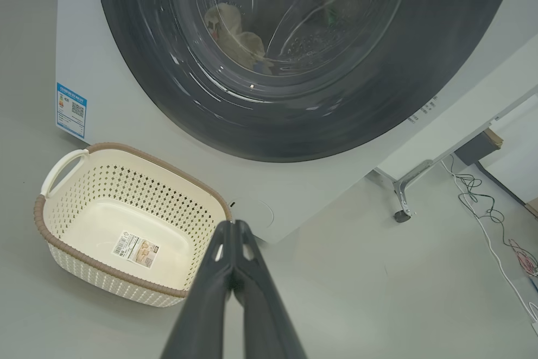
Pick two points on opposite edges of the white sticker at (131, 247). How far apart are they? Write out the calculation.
Real span ≈ 8.0 cm
Edge pixels: (117, 241), (154, 257)
Span in pixels = √((154 − 117)² + (257 − 241)²) = 40 px
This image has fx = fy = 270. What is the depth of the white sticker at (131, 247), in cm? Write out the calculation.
Distance = focal length × real span / span in pixels = 270 × 8.0 / 40 = 54.0 cm
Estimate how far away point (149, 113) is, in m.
0.51
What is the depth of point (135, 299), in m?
0.43
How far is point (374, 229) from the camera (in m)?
1.03
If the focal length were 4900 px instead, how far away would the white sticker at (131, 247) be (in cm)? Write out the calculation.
Distance = focal length × real span / span in pixels = 4900 × 8.0 / 40 = 980.0 cm
